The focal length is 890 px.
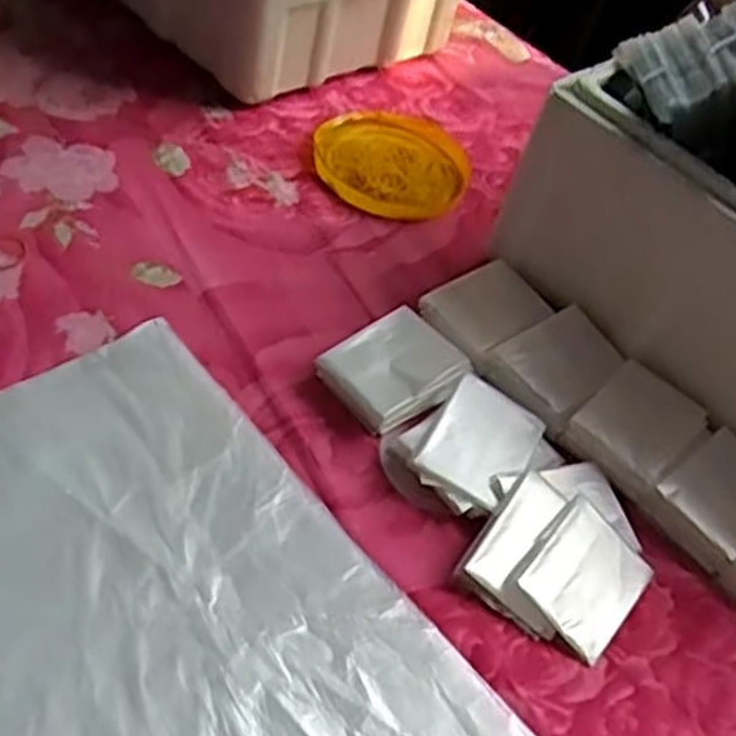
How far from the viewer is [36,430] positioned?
0.52 metres

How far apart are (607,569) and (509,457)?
3.44 inches

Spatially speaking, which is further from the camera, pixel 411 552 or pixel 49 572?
pixel 411 552

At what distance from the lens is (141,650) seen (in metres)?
0.44

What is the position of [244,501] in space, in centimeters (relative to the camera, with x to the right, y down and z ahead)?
(-7.2, 7.8, 51.3)

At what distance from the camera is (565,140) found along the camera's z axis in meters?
0.61

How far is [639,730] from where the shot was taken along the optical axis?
470 mm

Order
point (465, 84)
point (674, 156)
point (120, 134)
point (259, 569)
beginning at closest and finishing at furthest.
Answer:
point (259, 569) < point (674, 156) < point (120, 134) < point (465, 84)

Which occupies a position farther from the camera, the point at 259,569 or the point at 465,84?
the point at 465,84

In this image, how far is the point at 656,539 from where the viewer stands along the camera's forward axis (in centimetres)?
55.9

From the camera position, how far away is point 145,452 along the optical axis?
1.730ft

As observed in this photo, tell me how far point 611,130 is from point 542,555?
0.27 metres

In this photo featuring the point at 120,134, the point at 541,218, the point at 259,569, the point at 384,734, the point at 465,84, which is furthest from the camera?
the point at 465,84

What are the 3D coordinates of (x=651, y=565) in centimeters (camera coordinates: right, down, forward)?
(17.1, 12.0, 54.4)

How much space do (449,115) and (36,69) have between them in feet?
1.22

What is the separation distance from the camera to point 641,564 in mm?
540

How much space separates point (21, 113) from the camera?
0.74 m

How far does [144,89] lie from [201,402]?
0.37 meters

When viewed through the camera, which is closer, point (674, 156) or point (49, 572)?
point (49, 572)

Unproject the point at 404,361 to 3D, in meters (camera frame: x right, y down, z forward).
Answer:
(0.024, -0.004, 0.593)

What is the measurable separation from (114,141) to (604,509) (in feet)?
1.61

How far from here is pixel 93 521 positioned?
0.48 metres

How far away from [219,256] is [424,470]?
0.24 m
